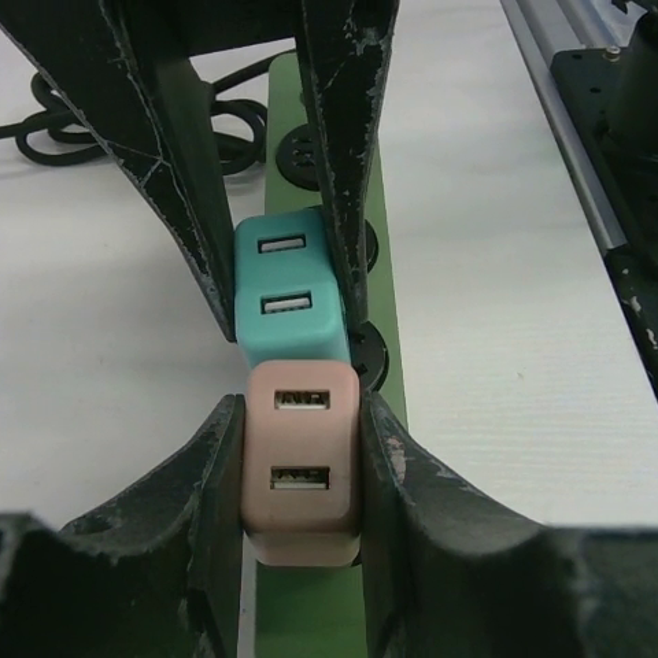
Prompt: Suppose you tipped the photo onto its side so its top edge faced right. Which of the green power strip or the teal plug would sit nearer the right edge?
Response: The teal plug

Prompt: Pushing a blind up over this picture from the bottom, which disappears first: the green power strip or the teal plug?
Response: The green power strip

